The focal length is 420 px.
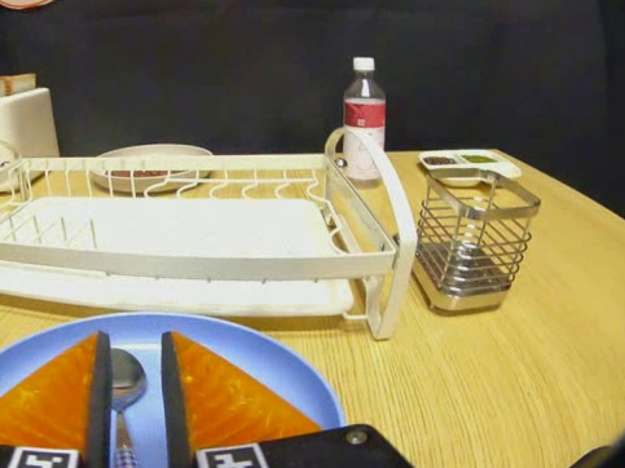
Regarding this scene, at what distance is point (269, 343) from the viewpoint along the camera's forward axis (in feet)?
0.789

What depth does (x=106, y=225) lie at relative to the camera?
1.343 feet

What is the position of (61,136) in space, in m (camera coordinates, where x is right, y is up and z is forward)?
(-0.539, 0.242, 0.780)

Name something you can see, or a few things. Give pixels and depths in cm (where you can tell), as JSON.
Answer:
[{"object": "blue plate", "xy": [13, 371]}, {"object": "wire basket", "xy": [472, 239]}, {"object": "small tray", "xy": [469, 164], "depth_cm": 62.7}, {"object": "white toaster", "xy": [1, 133], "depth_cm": 45.1}, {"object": "water bottle", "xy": [362, 122]}, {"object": "spoon", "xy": [127, 382]}]

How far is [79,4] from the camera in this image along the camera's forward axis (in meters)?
0.642

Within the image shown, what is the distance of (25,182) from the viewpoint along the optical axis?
44.0 centimetres

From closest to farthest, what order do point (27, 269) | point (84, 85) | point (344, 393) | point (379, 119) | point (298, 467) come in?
point (298, 467) → point (344, 393) → point (27, 269) → point (379, 119) → point (84, 85)

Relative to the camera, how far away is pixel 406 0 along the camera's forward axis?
710mm

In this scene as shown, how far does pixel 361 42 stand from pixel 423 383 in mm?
717

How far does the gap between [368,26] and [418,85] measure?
0.164m

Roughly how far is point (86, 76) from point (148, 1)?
229mm

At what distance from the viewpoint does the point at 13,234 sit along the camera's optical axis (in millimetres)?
356

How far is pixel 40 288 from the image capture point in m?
0.274

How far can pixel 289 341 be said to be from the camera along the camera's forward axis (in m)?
0.269

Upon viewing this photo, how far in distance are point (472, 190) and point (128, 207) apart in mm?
473

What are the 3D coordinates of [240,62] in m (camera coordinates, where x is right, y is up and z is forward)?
(-0.120, 0.370, 0.739)

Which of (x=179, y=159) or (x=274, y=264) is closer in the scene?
(x=274, y=264)
